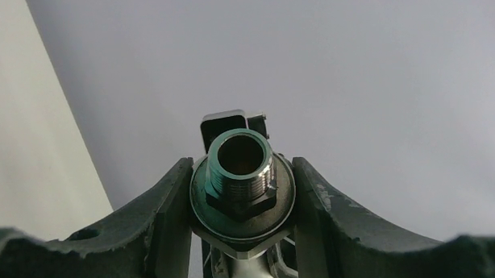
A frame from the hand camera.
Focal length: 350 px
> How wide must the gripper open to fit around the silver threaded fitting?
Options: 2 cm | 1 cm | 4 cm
2 cm
